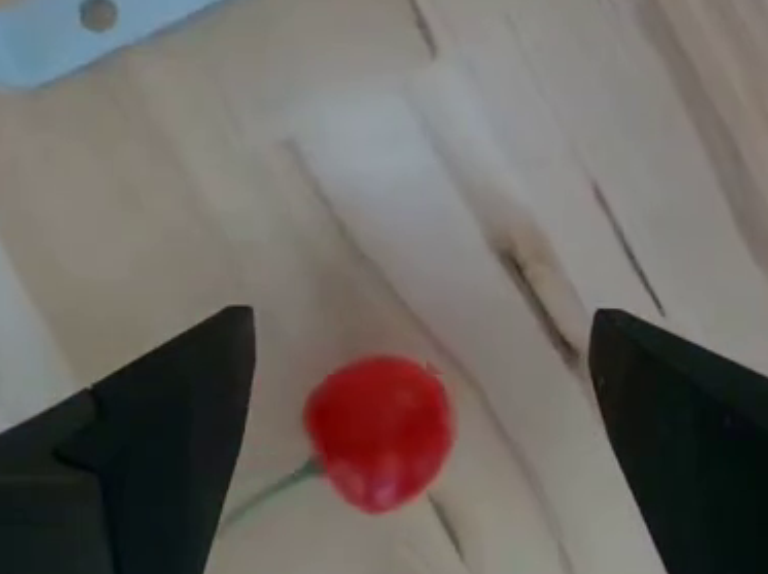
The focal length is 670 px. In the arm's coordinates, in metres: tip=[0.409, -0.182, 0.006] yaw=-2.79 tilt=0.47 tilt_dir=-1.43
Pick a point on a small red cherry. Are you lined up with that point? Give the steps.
Small red cherry: at (377, 431)
Going straight down, the gripper lands at: (412, 326)
Offset right in the image ≈ -0.008 m
Offset up in the image ≈ -0.017 m
Image right, in the arm's axes = (cos(yaw), sin(yaw)) = (cos(-2.79), sin(-2.79)) = (-0.939, -0.344)
Image up, in the arm's axes = (-sin(yaw), cos(yaw)) = (0.344, -0.939)
Move = offset right × image right + offset up × image up = -0.008 × (-0.939, -0.344) + (-0.017) × (0.344, -0.939) = (0.002, 0.019) m
Target = tip + move = (0.409, -0.182) + (0.002, 0.019) = (0.411, -0.163) m
Length of the move = √(0.002² + 0.019²) = 0.019 m
Lined up (within 0.02 m)? 0.019 < 0.02, so yes
